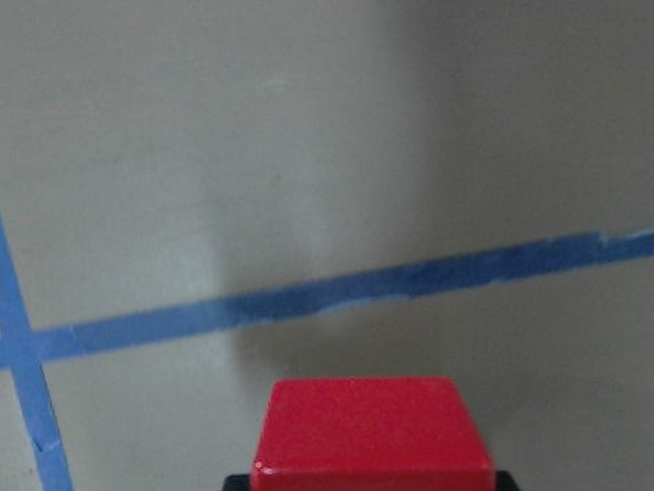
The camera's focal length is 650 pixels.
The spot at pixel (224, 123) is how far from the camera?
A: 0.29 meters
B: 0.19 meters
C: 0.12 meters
B
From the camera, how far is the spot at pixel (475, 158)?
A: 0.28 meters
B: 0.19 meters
B
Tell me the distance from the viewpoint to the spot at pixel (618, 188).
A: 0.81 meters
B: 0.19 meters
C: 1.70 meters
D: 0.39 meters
B
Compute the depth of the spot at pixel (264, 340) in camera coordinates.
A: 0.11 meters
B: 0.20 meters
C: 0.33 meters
B
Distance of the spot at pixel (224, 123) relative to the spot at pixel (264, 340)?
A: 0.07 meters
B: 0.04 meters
A
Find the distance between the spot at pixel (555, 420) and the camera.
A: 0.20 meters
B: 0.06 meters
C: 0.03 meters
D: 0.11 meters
A
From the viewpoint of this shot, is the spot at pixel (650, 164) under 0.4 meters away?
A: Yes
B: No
A
